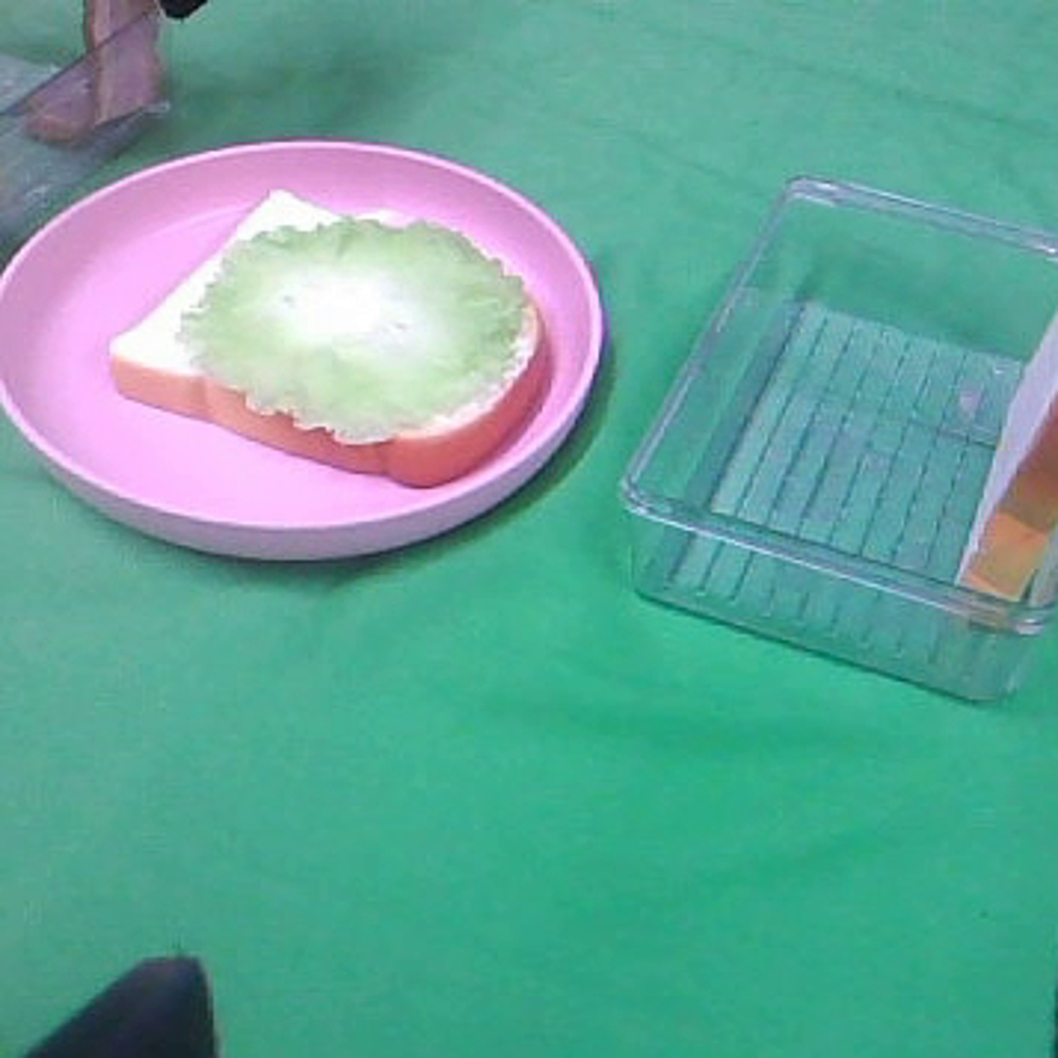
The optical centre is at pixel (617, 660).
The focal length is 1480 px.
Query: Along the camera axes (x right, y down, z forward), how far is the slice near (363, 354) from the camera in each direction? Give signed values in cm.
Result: (-8.4, -10.1, 49.4)
